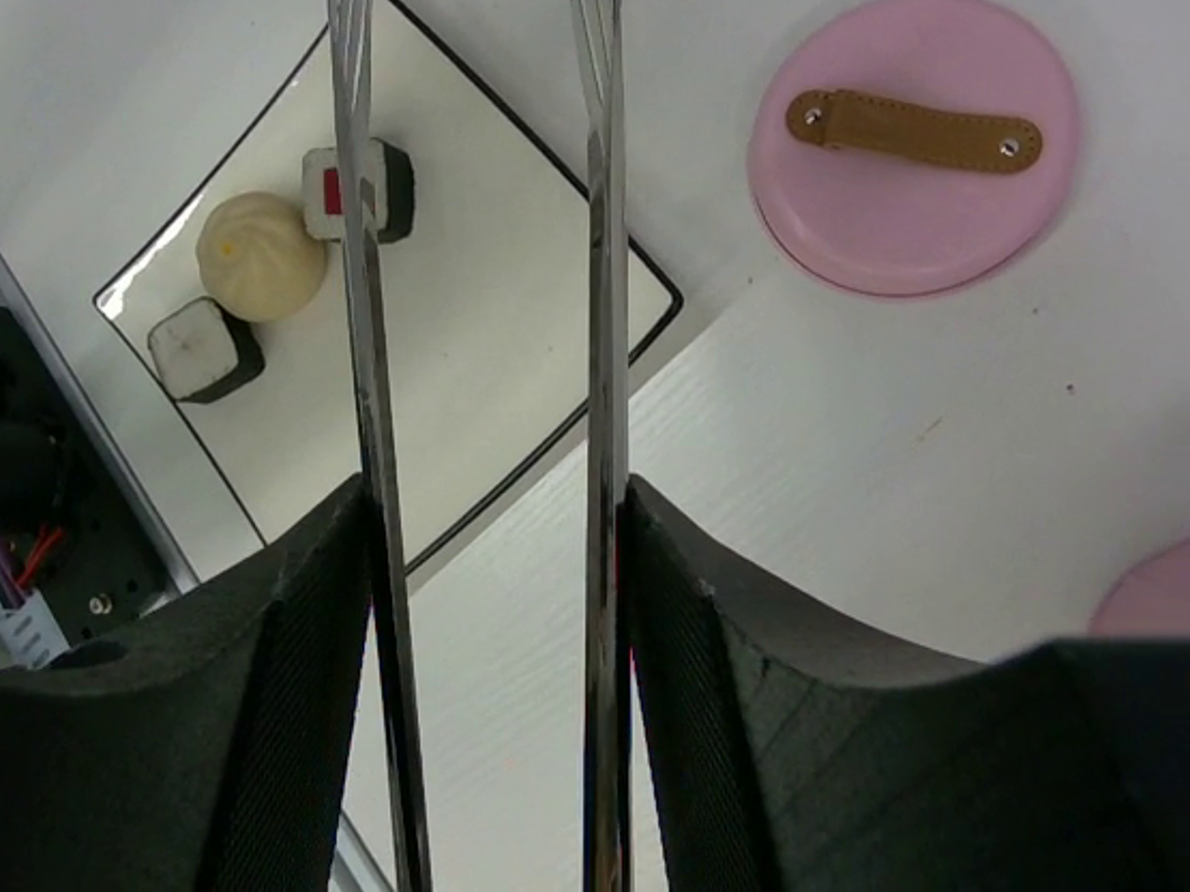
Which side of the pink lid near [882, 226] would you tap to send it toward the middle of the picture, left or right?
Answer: Right
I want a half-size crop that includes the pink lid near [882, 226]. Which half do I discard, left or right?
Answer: Left
